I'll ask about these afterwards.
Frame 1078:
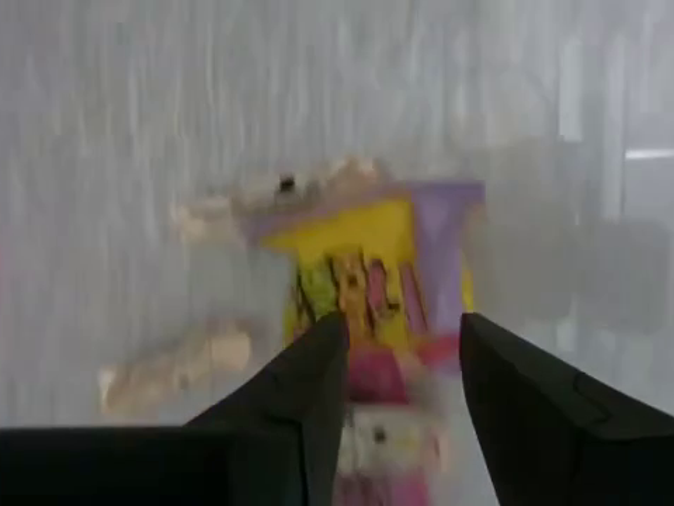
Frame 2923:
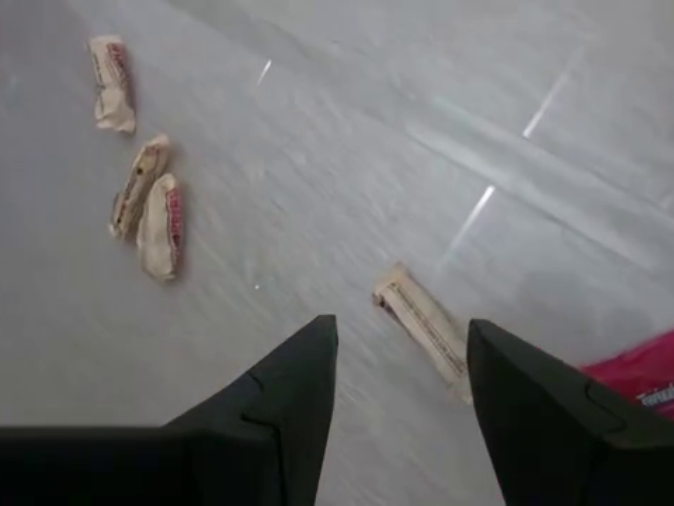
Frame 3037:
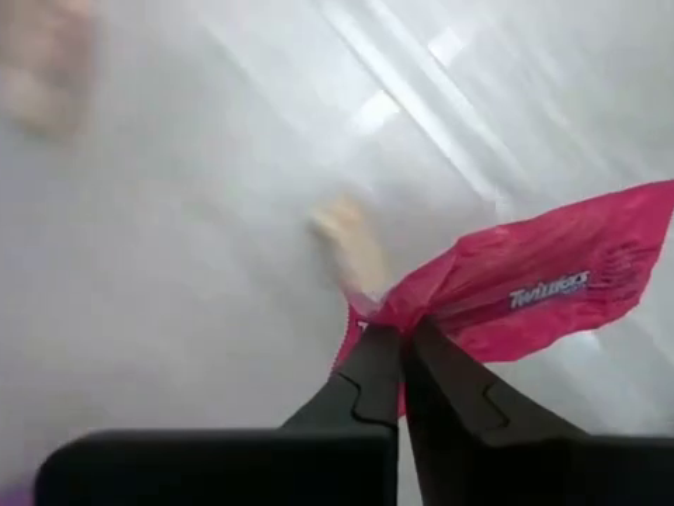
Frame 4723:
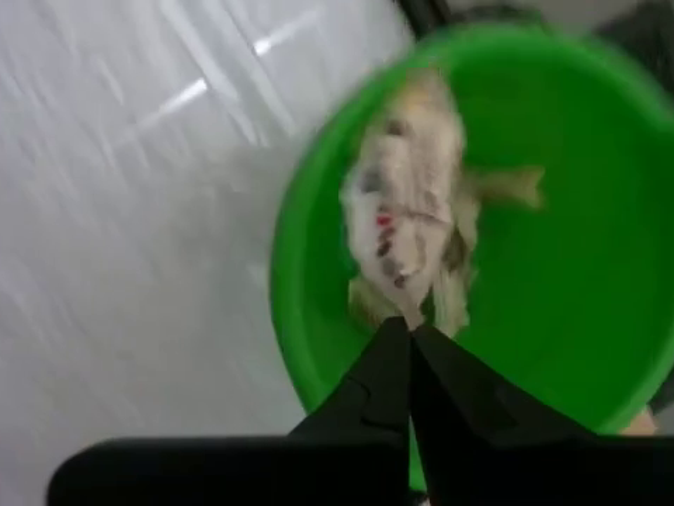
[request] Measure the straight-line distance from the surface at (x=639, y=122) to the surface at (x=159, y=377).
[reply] roughly 276 mm
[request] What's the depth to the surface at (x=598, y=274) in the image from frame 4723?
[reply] roughly 213 mm
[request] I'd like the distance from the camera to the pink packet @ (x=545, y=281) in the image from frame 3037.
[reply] roughly 108 mm
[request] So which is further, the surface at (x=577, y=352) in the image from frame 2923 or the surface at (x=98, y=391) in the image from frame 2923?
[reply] the surface at (x=98, y=391) in the image from frame 2923
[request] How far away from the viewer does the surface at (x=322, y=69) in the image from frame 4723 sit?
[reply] roughly 263 mm
